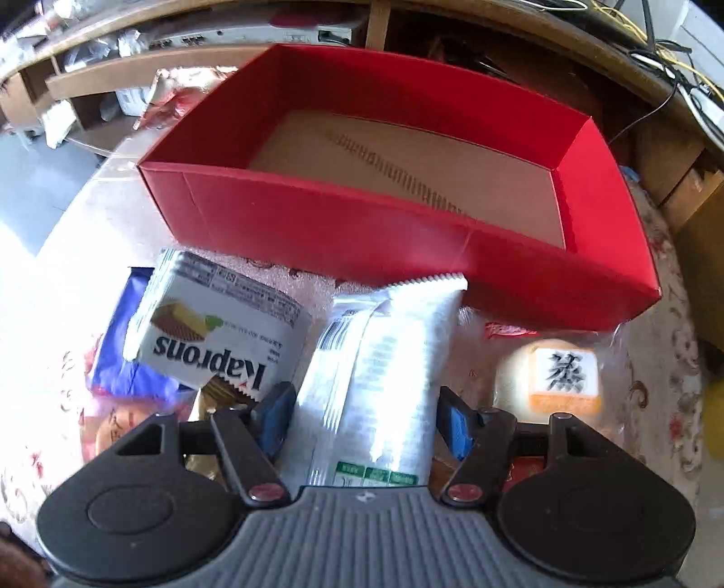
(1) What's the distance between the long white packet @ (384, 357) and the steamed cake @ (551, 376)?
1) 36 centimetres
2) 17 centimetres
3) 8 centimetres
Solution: 3
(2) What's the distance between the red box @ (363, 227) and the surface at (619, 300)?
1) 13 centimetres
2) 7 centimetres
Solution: 1
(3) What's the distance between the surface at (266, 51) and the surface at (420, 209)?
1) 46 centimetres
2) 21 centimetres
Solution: 2
